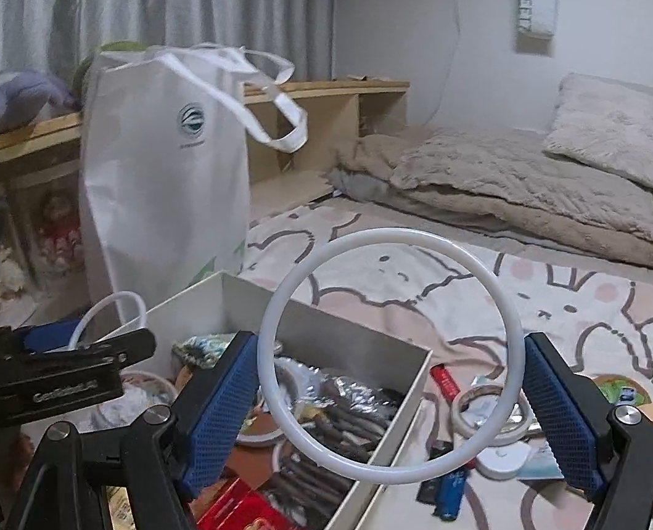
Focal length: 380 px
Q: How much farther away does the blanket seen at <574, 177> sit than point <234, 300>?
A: 29.4 centimetres.
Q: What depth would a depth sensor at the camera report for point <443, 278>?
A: 64.5 centimetres.
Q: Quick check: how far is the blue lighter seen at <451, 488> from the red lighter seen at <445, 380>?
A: 16.0 centimetres.
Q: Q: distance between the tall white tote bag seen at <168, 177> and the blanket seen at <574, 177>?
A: 85.0 centimetres.
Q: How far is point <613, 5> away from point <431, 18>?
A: 63.6 centimetres.
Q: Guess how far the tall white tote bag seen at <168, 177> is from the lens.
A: 42.9 centimetres.
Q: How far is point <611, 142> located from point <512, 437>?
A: 80.9 centimetres.
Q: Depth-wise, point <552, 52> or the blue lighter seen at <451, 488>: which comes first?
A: The blue lighter seen at <451, 488>.
